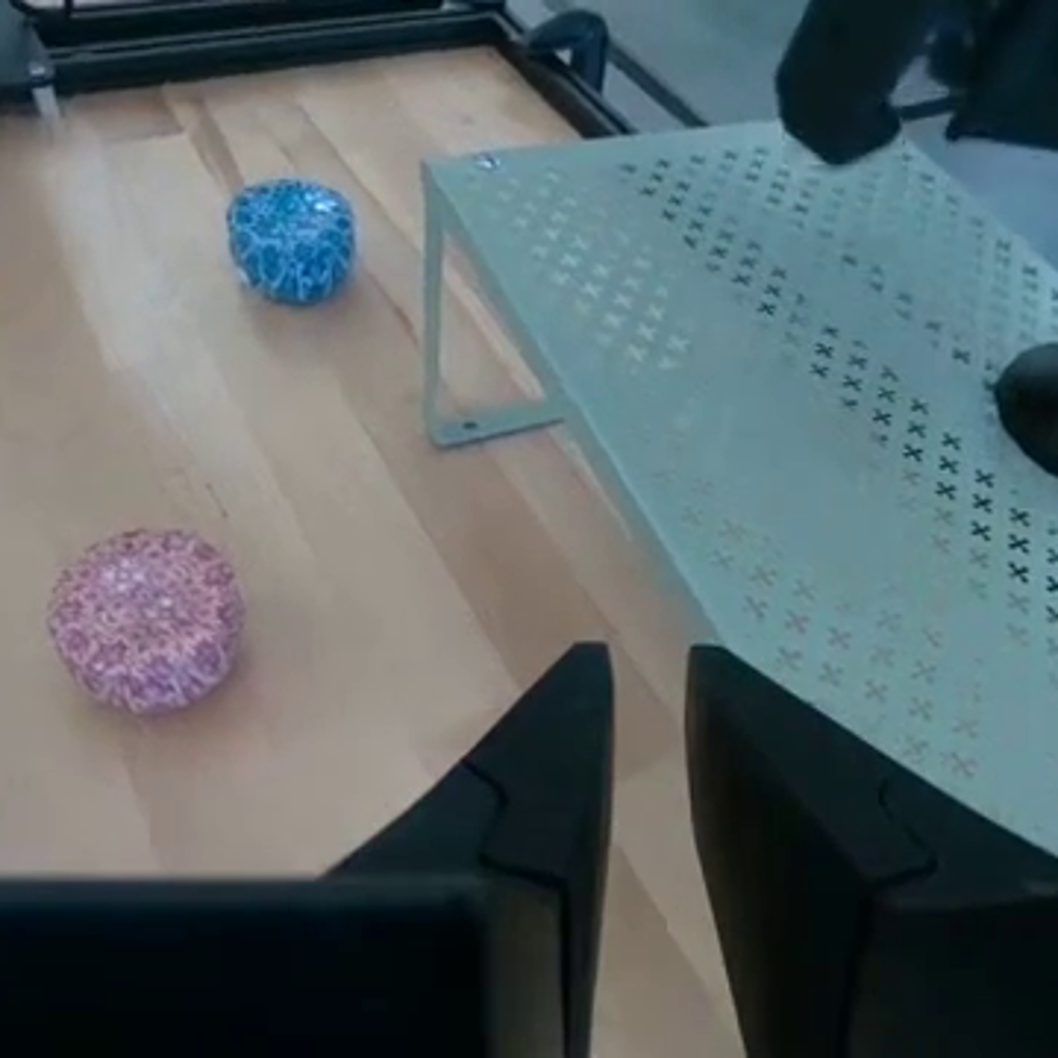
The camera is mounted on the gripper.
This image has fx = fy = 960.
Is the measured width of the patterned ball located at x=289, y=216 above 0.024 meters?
Yes
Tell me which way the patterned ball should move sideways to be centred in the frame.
right
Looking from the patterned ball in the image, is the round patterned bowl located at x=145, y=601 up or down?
down
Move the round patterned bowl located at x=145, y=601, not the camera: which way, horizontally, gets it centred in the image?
right
